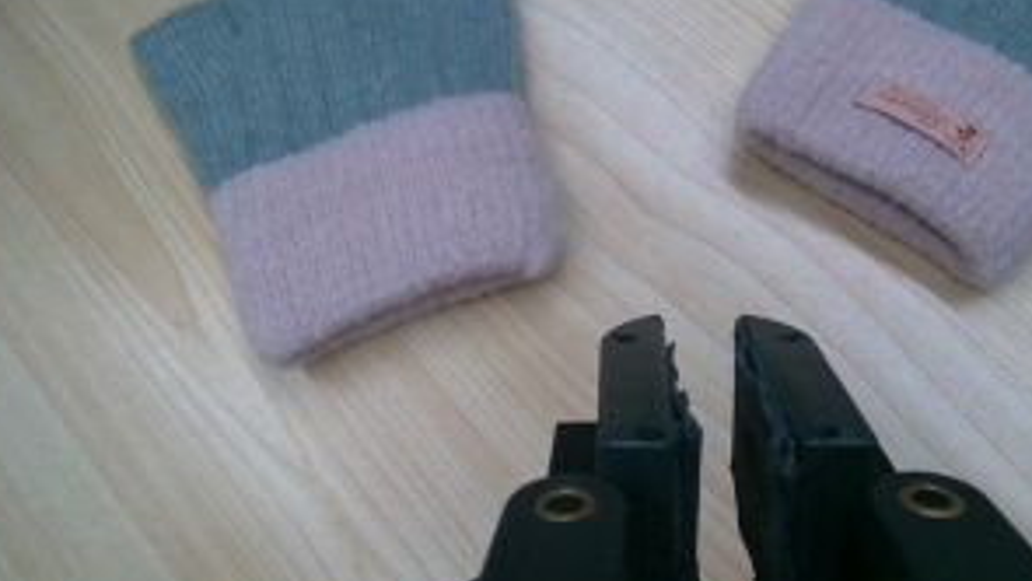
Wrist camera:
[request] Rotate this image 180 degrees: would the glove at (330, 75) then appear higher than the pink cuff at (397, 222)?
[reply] no
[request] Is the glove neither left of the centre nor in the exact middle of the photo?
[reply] no
